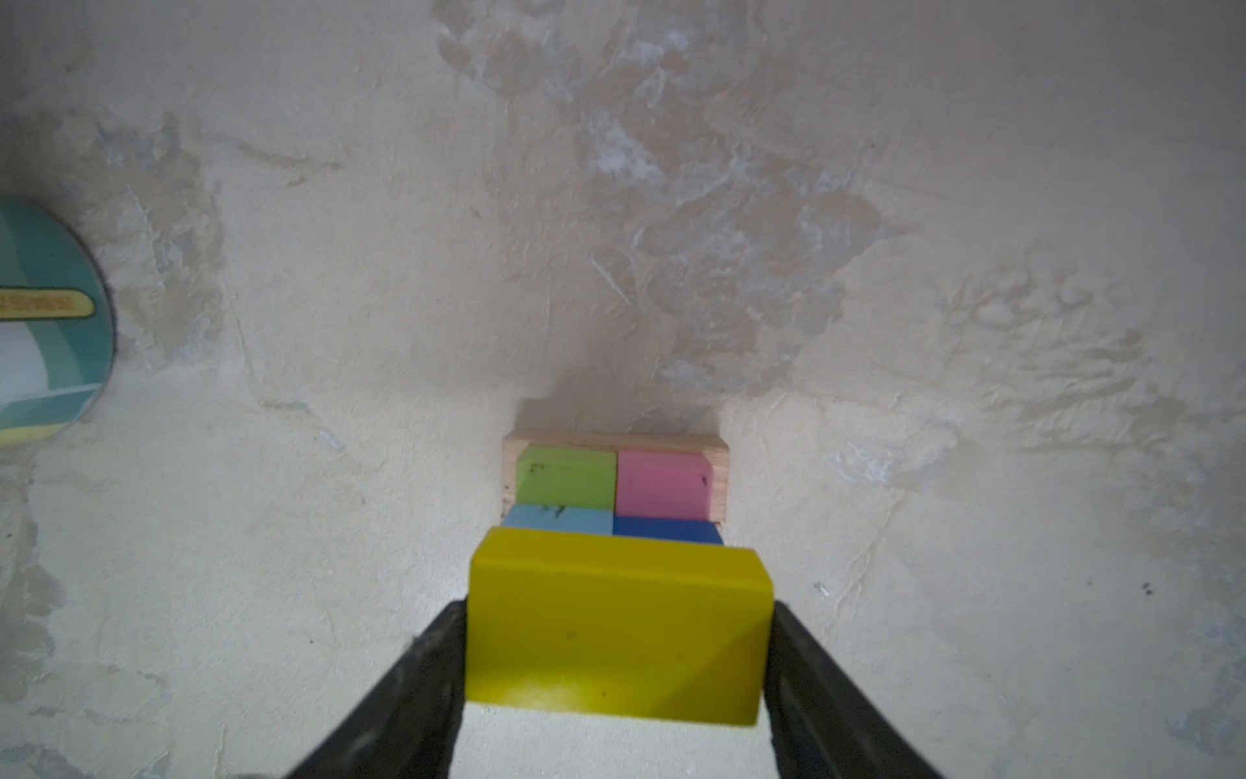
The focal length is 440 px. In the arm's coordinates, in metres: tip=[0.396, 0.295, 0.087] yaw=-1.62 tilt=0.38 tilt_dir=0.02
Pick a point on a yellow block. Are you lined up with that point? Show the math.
Yellow block: pixel (607, 623)
Where the gripper would land: (611, 634)
Offset right in the image ≈ 0.000 m
Offset up in the image ≈ 0.006 m
Image right, in the arm's axes = (cos(yaw), sin(yaw)) = (cos(-1.62), sin(-1.62)) = (-0.049, -0.999)
Image up, in the arm's axes = (-sin(yaw), cos(yaw)) = (0.999, -0.049)
Move = offset right · image right + offset up · image up = 0.000 · (-0.049, -0.999) + 0.006 · (0.999, -0.049) = (0.006, 0.000) m
Goal = tip + move = (0.396, 0.295) + (0.006, 0.000) = (0.402, 0.295) m
Distance to move = √(0.006² + 0.000²) = 0.006 m
Lined up (within 0.02 m)? 0.006 < 0.02, so yes
